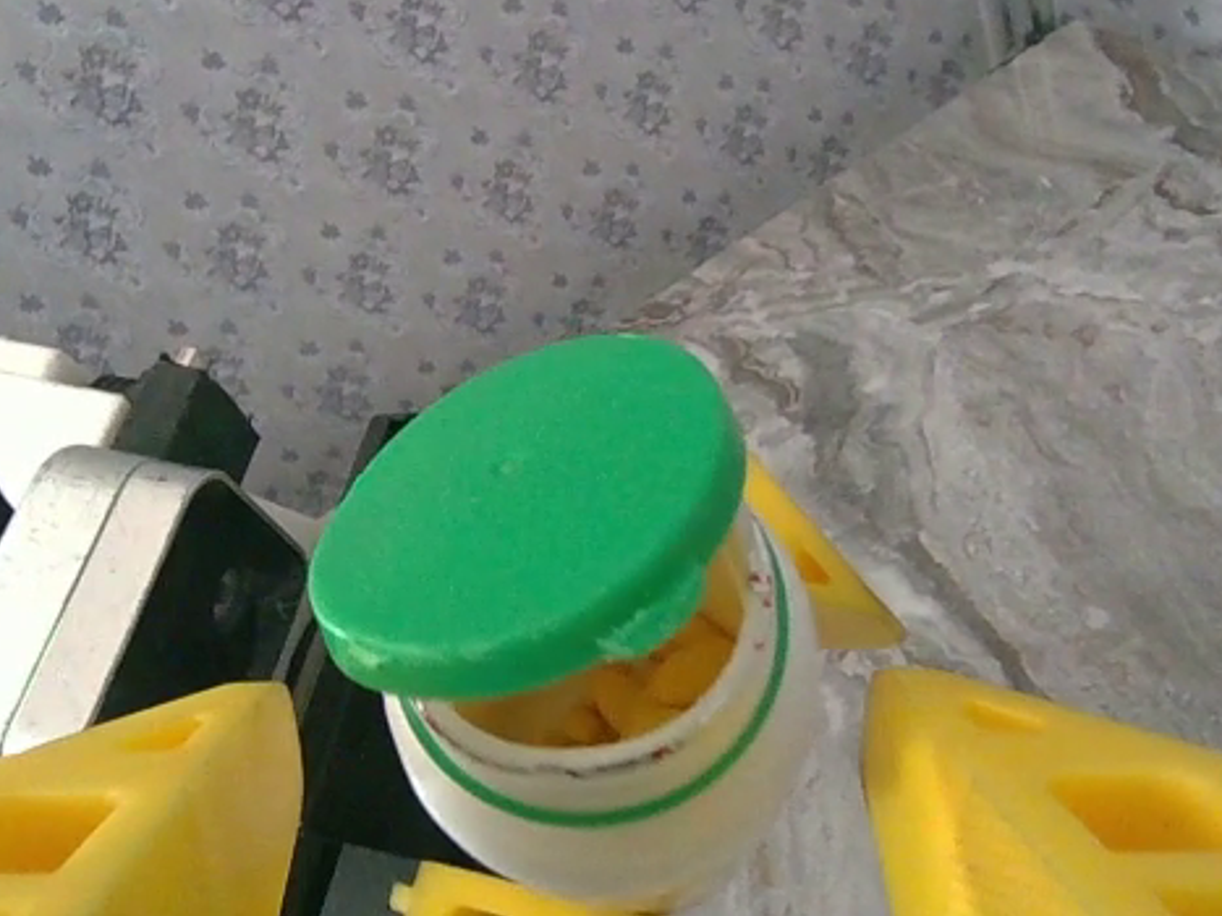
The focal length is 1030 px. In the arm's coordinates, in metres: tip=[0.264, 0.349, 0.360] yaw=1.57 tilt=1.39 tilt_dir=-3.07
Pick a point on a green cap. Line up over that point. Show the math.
Green cap: pixel (527, 543)
Going straight down, the gripper lands at: (580, 723)
Gap right in the image: about 0.005 m (measured parallel to the ground, though from here the point appears left of the landing spot)
Gap up in the image: about 0.002 m
Image right, in the arm's axes = (cos(yaw), sin(yaw)) = (cos(1.57), sin(1.57)) = (0.001, 1.000)
Image up, in the arm's axes = (-sin(yaw), cos(yaw)) = (-1.000, 0.001)
Move = gap right * image right + gap up * image up = 0.005 * (0.001, 1.000) + 0.002 * (-1.000, 0.001) = (-0.002, 0.005) m
Goal = tip + move = (0.264, 0.349) + (-0.002, 0.005) = (0.262, 0.354) m
Length of the move = sqrt((-0.002)^2 + 0.005^2) = 0.005 m
Lined up to begin with (within 0.02 m)? 0.005 < 0.02, so yes
